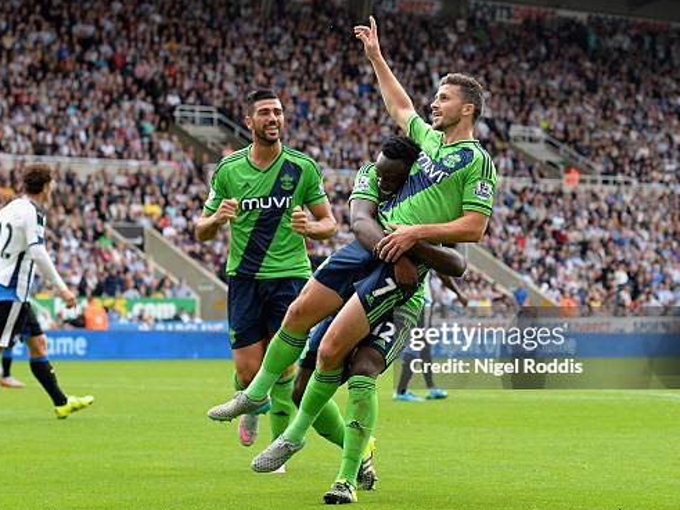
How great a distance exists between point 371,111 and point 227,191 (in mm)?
39913

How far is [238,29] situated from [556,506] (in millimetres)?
43246

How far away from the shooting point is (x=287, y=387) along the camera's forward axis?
1017cm

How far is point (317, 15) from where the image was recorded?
176 feet

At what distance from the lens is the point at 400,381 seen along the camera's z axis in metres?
19.8

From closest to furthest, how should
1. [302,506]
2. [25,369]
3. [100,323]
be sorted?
[302,506] < [25,369] < [100,323]

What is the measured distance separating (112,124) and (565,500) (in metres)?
35.7

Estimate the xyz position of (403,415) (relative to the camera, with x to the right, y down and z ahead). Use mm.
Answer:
(725, 1821, 16858)

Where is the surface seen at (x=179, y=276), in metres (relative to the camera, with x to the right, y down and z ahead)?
(-4.24, 0.57, 38.97)

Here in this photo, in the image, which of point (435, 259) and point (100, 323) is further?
point (100, 323)

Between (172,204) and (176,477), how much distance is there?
30.8 meters

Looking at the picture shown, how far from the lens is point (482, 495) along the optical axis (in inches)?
359

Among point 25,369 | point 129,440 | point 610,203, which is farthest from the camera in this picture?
point 610,203

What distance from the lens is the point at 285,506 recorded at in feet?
27.9

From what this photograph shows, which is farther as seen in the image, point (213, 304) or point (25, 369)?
point (213, 304)

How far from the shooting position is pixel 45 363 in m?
15.0

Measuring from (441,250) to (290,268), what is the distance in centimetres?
183

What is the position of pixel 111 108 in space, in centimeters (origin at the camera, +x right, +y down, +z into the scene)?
(-679, -434, 4384)

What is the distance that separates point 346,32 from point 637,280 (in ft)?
47.7

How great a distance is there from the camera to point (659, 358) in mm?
27471

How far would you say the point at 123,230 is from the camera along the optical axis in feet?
127

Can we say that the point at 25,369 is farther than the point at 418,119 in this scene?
Yes

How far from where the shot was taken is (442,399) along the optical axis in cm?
1990
